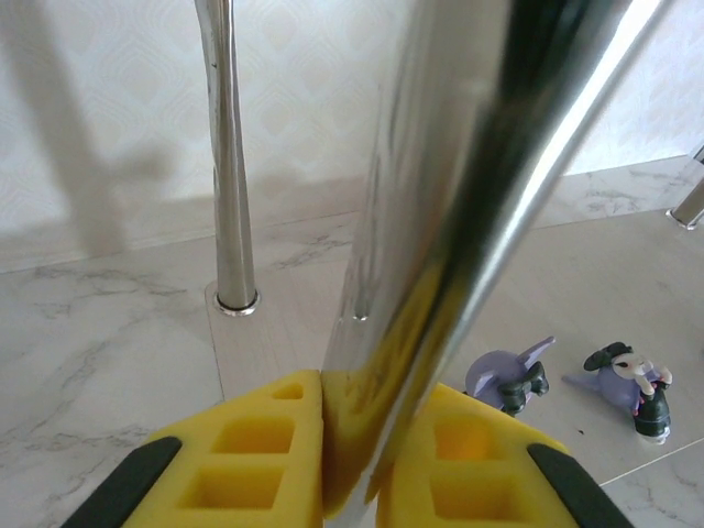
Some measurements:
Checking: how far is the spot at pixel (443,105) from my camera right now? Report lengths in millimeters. Approximately 44 millimeters.
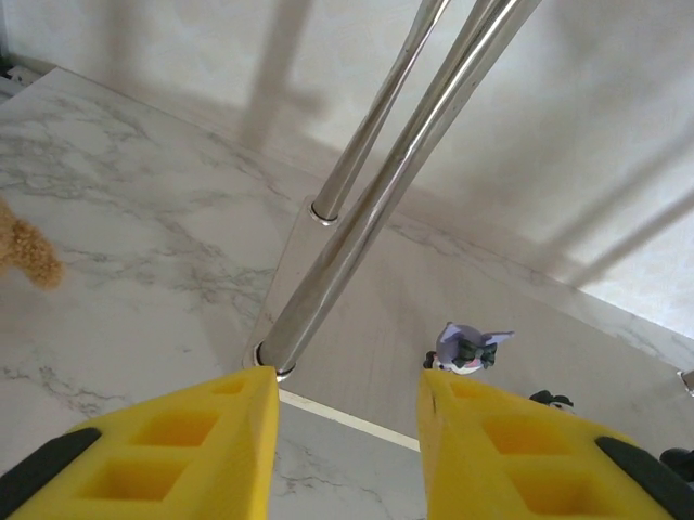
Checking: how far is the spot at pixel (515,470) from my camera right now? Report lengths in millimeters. Approximately 56 millimeters.
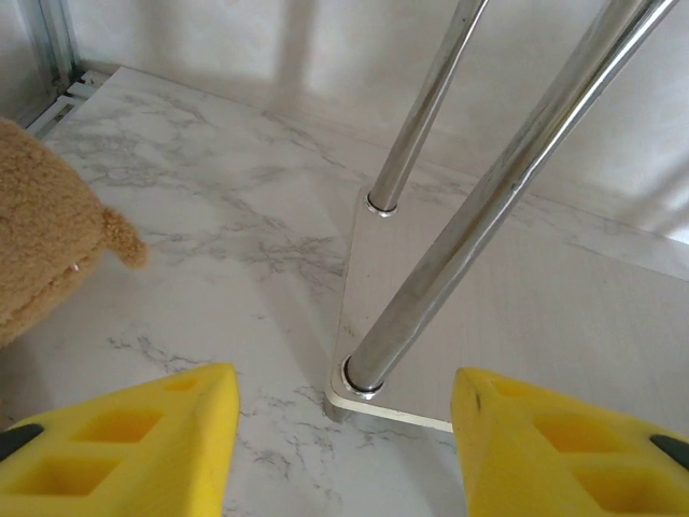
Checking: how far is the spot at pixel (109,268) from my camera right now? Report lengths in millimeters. Approximately 337 millimeters.
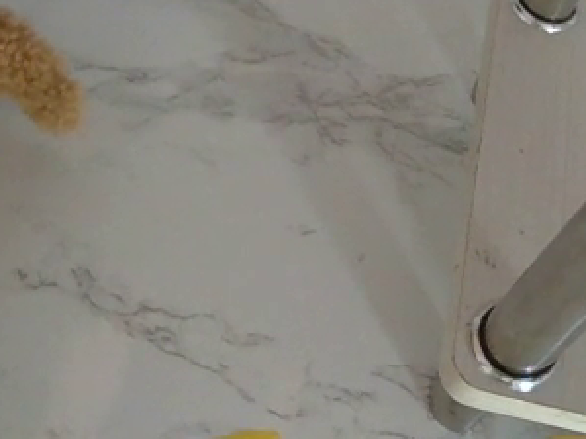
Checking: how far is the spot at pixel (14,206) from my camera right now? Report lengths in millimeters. Approximately 318 millimeters.
